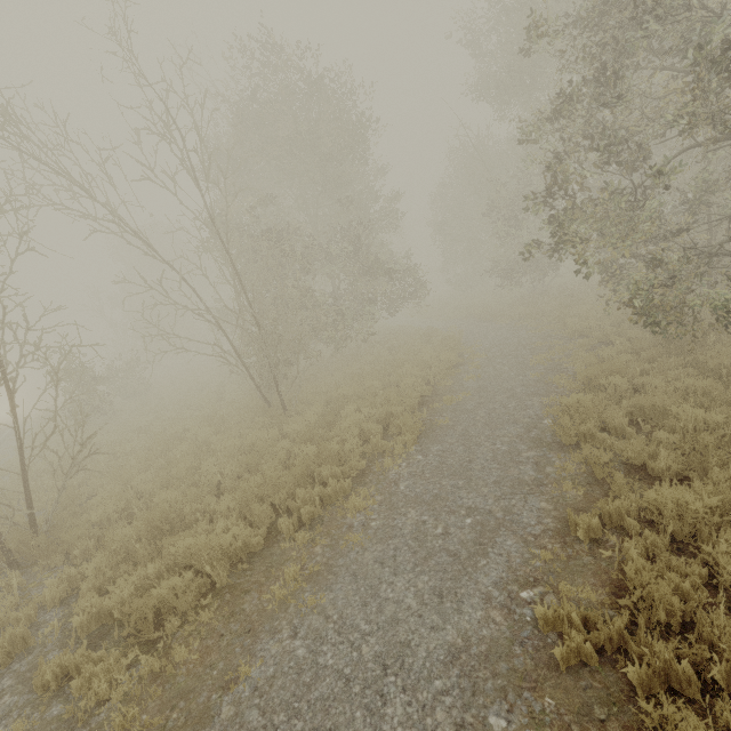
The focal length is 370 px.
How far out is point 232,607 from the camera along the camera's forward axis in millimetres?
5012

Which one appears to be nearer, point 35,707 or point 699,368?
point 35,707

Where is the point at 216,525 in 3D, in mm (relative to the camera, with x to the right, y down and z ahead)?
(-2635, 2837, 6461)

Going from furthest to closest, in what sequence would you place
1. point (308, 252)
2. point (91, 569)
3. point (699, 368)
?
point (308, 252) → point (699, 368) → point (91, 569)

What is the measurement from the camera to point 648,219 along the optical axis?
6.99m

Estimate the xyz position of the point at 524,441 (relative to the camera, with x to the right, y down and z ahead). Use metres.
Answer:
(3.22, 1.53, 7.38)

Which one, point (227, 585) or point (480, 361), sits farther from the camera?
point (480, 361)

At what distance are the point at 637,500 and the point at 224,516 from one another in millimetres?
6672

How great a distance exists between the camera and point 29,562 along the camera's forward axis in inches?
273

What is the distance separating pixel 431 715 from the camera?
128 inches

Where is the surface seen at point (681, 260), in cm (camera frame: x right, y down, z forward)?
(654, -217, 757)

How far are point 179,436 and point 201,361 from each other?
22.2 metres

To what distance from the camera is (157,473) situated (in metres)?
9.24

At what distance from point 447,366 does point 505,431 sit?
5228 millimetres

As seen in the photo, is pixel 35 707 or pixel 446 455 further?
pixel 446 455

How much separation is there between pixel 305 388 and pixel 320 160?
33.4ft

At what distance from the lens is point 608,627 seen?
11.0 feet

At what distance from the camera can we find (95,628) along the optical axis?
5.13 m

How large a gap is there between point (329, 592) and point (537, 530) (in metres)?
2.95

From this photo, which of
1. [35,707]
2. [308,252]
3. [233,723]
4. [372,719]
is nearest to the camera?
[372,719]

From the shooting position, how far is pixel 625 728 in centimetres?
288

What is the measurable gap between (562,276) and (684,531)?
100.0 ft
